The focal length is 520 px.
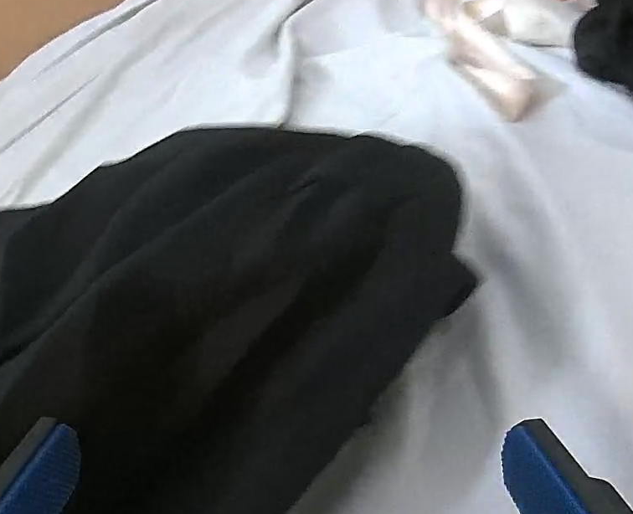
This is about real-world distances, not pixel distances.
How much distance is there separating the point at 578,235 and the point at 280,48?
31.2 centimetres

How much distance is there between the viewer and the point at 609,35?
259 millimetres

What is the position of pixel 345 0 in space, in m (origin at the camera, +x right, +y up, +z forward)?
(0.033, 0.264, 0.480)

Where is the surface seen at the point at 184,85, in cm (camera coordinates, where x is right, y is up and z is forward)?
(-12.0, 15.9, 44.5)

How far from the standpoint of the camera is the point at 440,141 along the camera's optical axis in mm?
278

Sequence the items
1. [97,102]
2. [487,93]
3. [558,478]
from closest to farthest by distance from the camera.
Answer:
1. [558,478]
2. [487,93]
3. [97,102]

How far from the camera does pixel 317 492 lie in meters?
0.170

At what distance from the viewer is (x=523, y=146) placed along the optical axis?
25.5cm

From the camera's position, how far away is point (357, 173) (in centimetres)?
16.8

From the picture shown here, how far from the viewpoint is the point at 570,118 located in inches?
10.49

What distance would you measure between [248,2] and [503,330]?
0.534 m

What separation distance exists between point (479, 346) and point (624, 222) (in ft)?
0.318

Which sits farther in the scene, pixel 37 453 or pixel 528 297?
pixel 528 297

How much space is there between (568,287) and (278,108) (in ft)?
0.774

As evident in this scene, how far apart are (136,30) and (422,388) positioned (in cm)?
67.5

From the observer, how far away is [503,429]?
0.166 metres

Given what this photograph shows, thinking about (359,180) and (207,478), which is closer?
(207,478)

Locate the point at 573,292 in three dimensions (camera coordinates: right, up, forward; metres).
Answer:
(0.106, -0.014, 0.193)

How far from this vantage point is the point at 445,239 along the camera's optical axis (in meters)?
0.165

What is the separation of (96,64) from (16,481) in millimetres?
662

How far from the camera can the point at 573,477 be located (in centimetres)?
8.1

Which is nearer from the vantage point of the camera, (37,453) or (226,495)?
(37,453)

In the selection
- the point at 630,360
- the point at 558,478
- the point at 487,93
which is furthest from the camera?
the point at 487,93
